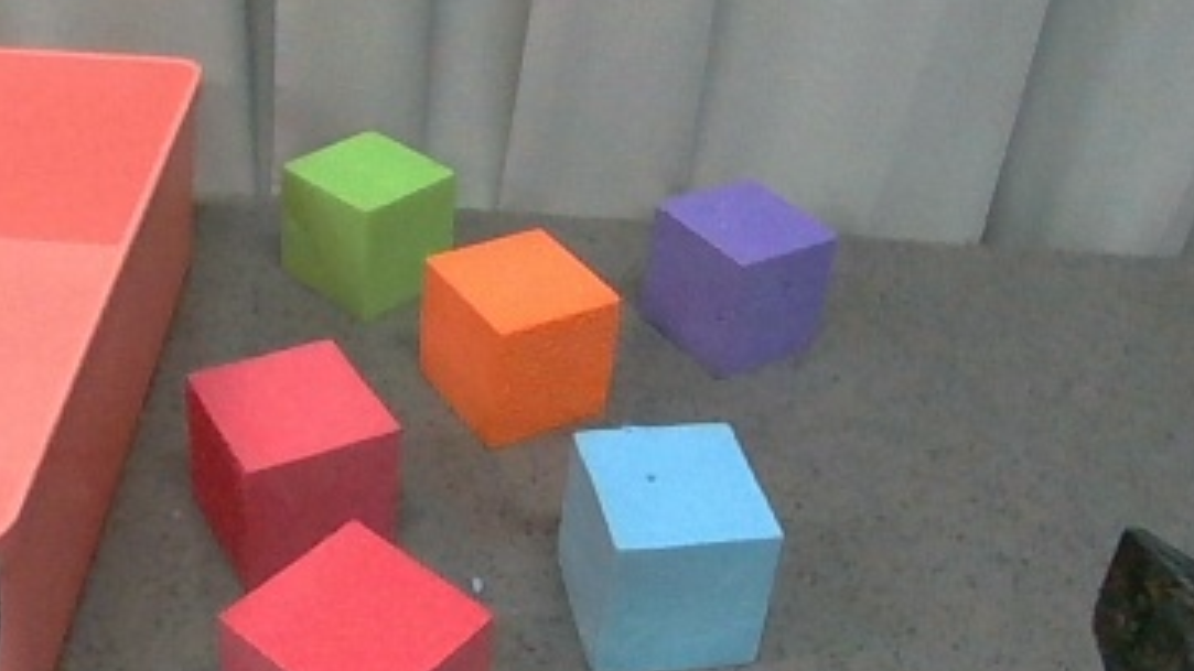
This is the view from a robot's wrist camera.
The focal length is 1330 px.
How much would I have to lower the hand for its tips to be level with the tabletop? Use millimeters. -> around 273 millimeters
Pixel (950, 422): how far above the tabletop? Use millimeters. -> around 0 millimeters
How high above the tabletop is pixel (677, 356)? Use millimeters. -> around 0 millimeters
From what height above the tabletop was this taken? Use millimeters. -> around 344 millimeters
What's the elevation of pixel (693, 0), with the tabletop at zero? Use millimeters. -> around 130 millimeters
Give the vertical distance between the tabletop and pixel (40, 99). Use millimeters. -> around 79 millimeters
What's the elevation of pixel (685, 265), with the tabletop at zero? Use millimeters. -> around 41 millimeters
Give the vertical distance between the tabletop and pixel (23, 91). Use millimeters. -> around 83 millimeters
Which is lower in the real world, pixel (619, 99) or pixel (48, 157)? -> pixel (48, 157)
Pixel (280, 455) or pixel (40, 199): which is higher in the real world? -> pixel (280, 455)
